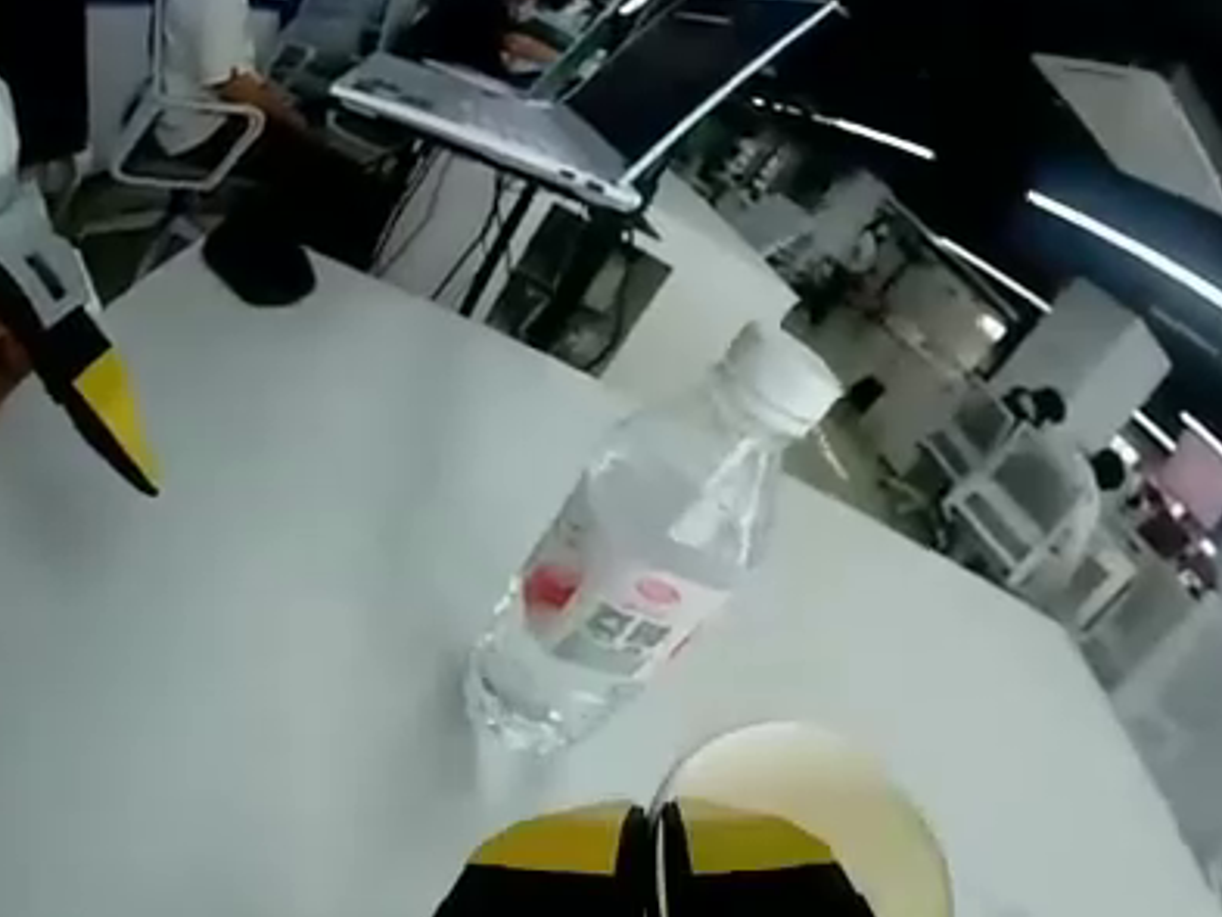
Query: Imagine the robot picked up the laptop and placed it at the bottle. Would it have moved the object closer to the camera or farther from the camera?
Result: closer
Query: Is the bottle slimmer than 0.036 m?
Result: No.
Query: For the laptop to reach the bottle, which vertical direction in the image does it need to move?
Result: down
